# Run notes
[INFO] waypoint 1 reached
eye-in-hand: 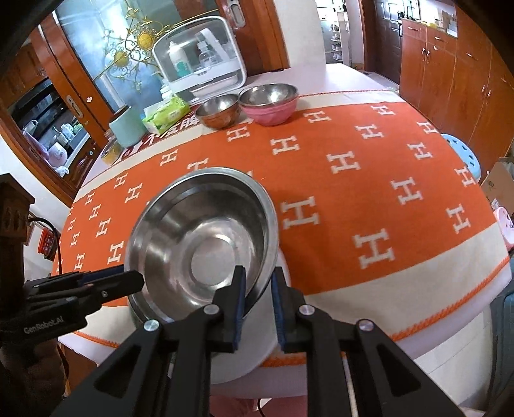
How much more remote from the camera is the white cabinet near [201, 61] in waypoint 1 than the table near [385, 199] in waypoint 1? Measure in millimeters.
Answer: 226
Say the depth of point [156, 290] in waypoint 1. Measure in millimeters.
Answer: 162
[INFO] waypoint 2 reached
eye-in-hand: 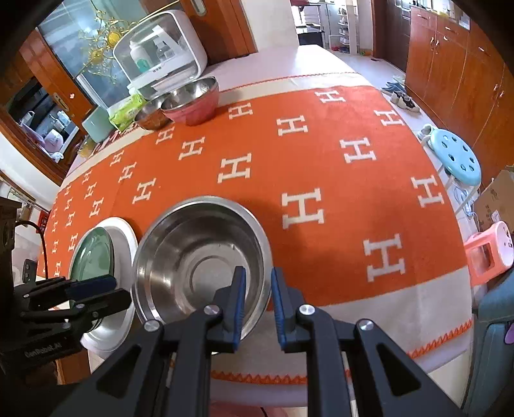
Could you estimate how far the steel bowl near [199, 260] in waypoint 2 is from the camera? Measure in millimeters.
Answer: 205
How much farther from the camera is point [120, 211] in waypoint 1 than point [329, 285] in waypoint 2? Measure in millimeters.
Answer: 190
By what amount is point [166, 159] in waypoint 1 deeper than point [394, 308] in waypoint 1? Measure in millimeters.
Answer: 249
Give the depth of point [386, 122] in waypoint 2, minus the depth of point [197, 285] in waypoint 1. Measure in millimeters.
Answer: 66
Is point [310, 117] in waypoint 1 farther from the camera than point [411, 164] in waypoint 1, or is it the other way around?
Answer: point [310, 117] in waypoint 1
